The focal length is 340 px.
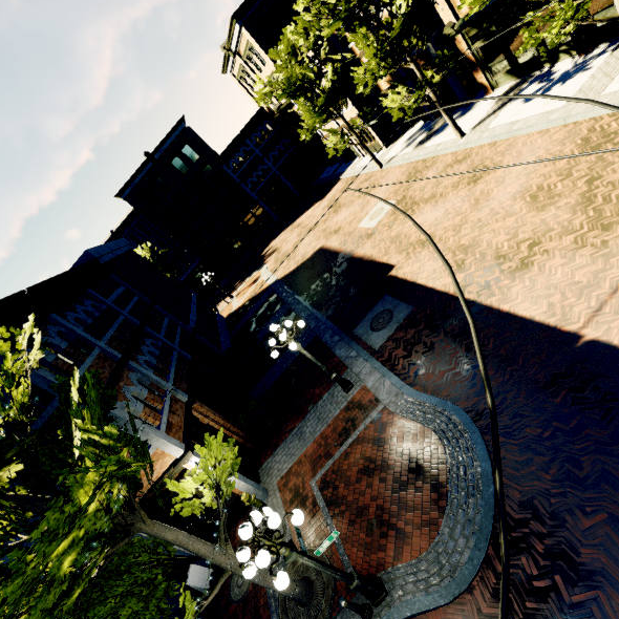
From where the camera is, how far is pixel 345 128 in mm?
28656

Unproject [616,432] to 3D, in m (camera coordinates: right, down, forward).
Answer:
(5.40, 2.18, 6.07)

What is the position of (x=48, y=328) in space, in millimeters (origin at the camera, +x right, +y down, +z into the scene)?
(-8006, 598, 10034)

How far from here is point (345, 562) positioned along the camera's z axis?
7.81m

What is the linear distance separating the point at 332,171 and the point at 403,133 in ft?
37.6

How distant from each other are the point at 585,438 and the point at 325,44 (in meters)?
25.1

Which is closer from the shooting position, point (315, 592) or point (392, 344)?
point (315, 592)

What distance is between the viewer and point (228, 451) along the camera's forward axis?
27.4 ft

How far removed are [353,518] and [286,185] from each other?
1548 inches

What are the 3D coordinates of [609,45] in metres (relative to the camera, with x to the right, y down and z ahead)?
(11.69, -10.31, 13.66)

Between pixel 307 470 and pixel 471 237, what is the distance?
990cm

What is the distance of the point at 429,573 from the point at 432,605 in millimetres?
504

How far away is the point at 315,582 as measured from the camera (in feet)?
26.3

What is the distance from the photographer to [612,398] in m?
6.43

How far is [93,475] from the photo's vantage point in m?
4.78

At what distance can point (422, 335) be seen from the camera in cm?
1102

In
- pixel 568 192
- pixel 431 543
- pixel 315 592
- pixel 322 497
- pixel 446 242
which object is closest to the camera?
pixel 431 543

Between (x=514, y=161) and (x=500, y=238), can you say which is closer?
(x=500, y=238)

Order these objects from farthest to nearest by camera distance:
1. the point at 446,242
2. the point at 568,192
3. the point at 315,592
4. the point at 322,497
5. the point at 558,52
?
1. the point at 558,52
2. the point at 446,242
3. the point at 568,192
4. the point at 322,497
5. the point at 315,592

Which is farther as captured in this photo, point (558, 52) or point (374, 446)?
point (558, 52)

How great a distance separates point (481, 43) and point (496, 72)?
177cm

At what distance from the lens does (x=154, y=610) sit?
5.62 metres

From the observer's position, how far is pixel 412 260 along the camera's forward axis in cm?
1422
